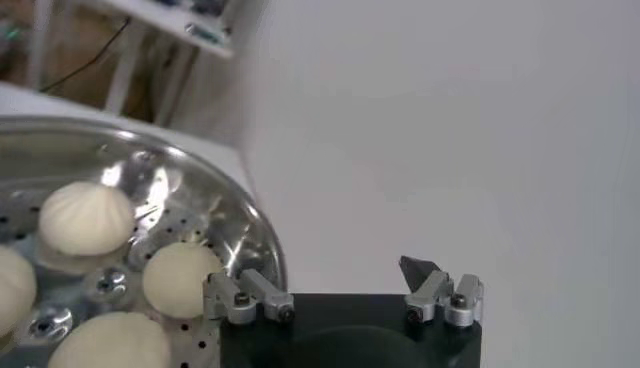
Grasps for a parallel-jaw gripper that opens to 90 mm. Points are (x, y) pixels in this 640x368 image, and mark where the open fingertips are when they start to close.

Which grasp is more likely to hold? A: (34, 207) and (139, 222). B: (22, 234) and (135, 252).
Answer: A

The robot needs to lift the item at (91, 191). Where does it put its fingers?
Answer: [[28, 216], [140, 231]]

